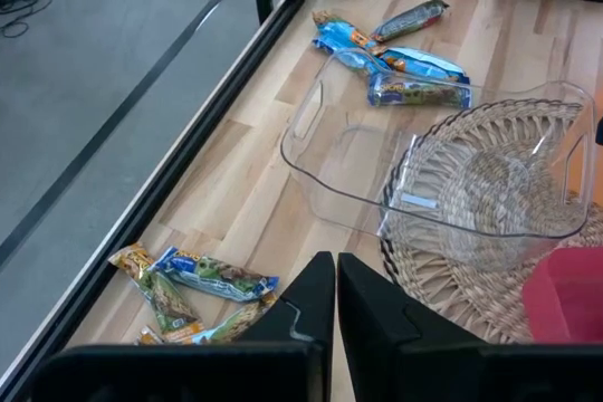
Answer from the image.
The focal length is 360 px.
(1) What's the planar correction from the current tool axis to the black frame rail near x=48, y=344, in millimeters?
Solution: left: 262 mm; down: 197 mm
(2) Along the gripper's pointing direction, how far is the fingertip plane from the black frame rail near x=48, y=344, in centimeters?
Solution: 18.9 cm
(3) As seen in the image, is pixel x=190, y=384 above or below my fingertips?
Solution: below
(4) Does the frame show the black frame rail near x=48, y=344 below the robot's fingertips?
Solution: yes
